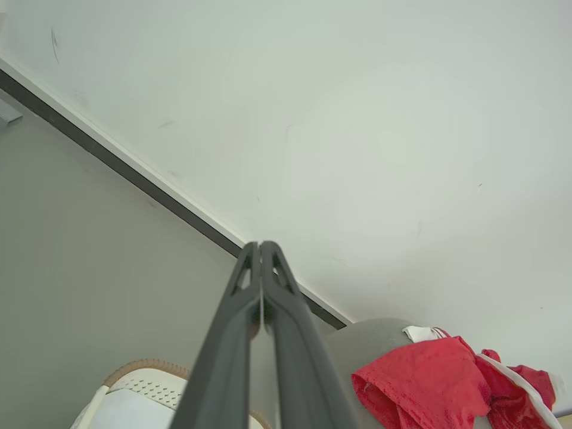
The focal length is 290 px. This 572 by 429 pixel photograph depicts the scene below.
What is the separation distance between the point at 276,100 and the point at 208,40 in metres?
0.172

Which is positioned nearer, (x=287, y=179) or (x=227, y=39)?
(x=227, y=39)

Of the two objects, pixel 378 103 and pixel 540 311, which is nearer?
pixel 378 103

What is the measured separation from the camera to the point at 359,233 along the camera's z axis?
80.4 centimetres

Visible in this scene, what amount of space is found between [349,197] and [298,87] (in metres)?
0.288

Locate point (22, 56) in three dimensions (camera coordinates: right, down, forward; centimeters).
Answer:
(-55.5, -33.8, 55.1)

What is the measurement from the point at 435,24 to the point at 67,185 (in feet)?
2.551

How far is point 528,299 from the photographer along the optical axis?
93.2cm

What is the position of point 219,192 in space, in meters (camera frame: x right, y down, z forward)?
(-0.170, -0.058, 0.737)

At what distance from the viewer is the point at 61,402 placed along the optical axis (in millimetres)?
364

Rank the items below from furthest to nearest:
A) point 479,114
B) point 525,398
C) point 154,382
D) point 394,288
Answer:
point 394,288 > point 479,114 > point 525,398 > point 154,382

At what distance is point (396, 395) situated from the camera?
50.1cm

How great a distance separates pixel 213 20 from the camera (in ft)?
1.746

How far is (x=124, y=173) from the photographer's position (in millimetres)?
696

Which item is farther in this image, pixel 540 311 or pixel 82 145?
pixel 540 311

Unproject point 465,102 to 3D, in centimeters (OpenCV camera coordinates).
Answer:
(35.5, -22.2, 61.7)

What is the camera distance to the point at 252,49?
560 mm

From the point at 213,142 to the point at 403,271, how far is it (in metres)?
0.646

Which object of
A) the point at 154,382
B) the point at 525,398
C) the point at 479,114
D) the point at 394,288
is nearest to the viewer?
the point at 154,382

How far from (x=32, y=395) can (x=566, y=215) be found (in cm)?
114.5

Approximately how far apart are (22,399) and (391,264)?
851 millimetres

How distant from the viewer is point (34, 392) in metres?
0.348

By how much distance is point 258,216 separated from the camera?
0.777 metres
